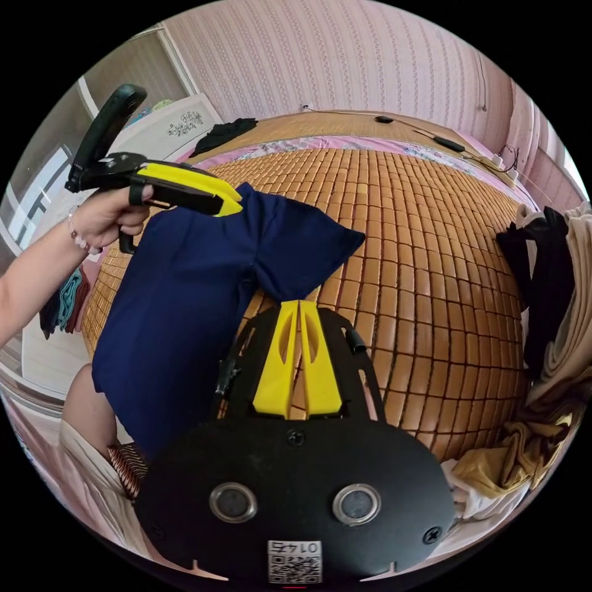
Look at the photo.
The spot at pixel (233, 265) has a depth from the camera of 26.1 cm.
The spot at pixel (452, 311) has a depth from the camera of 16.9 cm.
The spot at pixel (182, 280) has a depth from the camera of 27.6 cm.
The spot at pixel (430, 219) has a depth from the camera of 23.5 cm.
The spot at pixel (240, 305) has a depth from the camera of 23.1 cm.
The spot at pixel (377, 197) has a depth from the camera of 27.1 cm.
